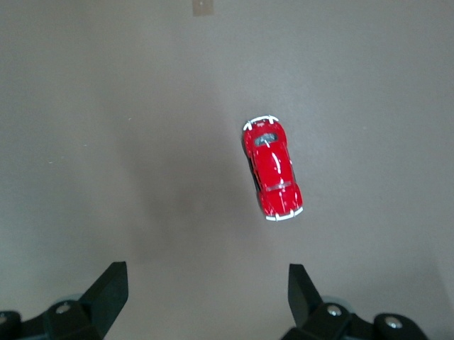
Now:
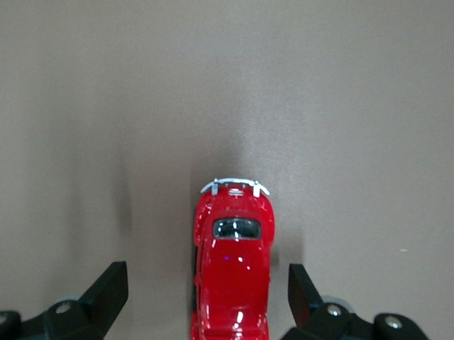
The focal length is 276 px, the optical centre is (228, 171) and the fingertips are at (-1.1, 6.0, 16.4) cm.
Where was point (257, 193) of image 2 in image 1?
[271, 122]
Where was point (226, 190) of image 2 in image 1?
[256, 125]
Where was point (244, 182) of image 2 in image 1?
[263, 118]
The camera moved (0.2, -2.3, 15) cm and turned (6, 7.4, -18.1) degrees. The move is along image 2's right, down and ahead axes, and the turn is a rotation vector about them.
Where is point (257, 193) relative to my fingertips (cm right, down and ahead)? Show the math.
In image 1: (271, 122)
Lens distortion: small
Without the rotation = (271, 122) rotated by (-6, -7.4, 18.1) degrees = (244, 161)
Parallax in y = 161 - 193 = -32 px
Pixels from centre = 161 - 171 = -10 px
Depth = (focal length * move down - pixels from centre * move ahead) / parallax = (276 * (-2.3) - (-10) * 15) / (-32) = (-634.8 - (-150)) / (-32) = -484.8 / (-32) = 15.2 cm
Right of the camera = (x - centre x) * depth / focal length = (257 - 228) * 15.2 / 276 = 1.6 cm
Down from the camera = (y - centre y) * depth / focal length = (193 - 171) * 15.2 / 276 = 1.2 cm
From the fingertips = (right, down, depth) - fingertips = (1.6, 1.2, 15.2) - (-1.1, 6.0, 16.4) = (2.7, -4.8, -1.2) cm
If I closed now, would that point be between the fingertips? no
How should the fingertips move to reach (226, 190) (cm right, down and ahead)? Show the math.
In image 1: (256, 125)
Lens distortion: small
Without the rotation = (256, 125) rotated by (-6, -7.4, 18.1) degrees = (229, 159)
Parallax in y = 159 - 190 = -31 px
Pixels from centre = 159 - 171 = -12 px
Depth = (focal length * move down - pixels from centre * move ahead) / parallax = (276 * (-2.3) - (-12) * 15) / (-31) = (-634.8 - (-180)) / (-31) = -454.8 / (-31) = 14.7 cm
Right of the camera = (x - centre x) * depth / focal length = (226 - 228) * 14.7 / 276 = -0.1 cm
Down from the camera = (y - centre y) * depth / focal length = (190 - 171) * 14.7 / 276 = 1.0 cm
From the fingertips = (right, down, depth) - fingertips = (-0.1, 1.0, 14.7) - (-1.1, 6.0, 16.4) = (1.0, -5.0, -1.7) cm
If I closed now, would that point be between the fingertips? no
